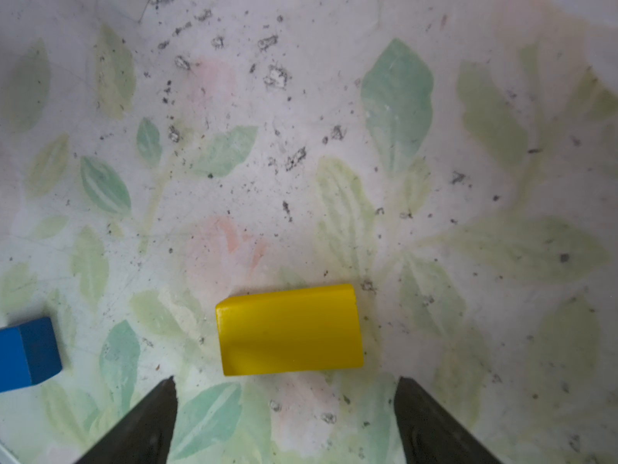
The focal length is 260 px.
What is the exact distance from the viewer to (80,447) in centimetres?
12.6

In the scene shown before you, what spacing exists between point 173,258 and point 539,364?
171 millimetres

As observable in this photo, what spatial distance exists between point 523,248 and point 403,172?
0.06 meters

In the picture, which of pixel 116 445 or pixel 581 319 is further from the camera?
pixel 581 319

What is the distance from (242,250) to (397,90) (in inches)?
3.82

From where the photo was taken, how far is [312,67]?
4.84 inches

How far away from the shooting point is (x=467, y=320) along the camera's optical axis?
0.12 metres

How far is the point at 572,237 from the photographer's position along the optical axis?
117mm

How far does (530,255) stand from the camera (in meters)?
0.12

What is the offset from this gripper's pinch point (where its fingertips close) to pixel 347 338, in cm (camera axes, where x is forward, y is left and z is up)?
(1.4, -2.5, 1.4)

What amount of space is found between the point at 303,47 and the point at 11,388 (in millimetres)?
211

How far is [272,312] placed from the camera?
0.352 feet

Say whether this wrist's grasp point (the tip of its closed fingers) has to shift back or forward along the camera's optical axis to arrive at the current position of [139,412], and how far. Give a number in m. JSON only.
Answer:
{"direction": "back", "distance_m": 0.022}

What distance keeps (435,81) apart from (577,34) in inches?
2.14

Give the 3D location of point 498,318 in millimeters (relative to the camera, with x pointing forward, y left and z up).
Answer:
(118, -81, -35)

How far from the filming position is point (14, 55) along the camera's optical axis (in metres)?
0.13

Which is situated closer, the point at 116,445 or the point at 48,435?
the point at 116,445

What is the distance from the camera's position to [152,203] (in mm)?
126

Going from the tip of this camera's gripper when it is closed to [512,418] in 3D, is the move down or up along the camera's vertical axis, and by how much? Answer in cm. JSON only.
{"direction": "down", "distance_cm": 2.1}

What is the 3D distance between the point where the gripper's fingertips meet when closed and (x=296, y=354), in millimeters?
17

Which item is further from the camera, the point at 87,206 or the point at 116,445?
the point at 87,206

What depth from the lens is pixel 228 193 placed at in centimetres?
12.4

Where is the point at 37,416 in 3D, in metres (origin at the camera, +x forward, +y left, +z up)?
(0.127, 0.153, -0.097)

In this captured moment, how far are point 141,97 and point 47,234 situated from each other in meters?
0.09

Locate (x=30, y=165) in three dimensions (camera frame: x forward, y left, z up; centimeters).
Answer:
(12.9, 15.1, 3.4)
